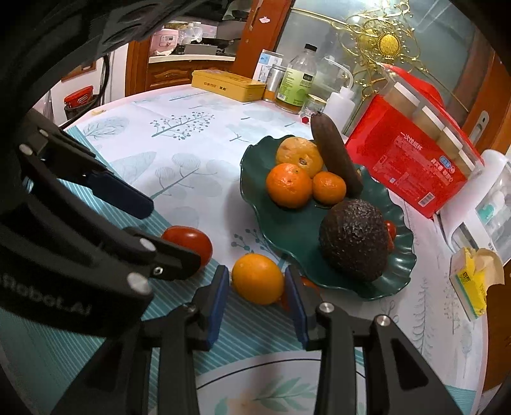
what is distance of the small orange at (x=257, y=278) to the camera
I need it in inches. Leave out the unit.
4.4
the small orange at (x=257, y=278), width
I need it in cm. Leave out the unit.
3.6
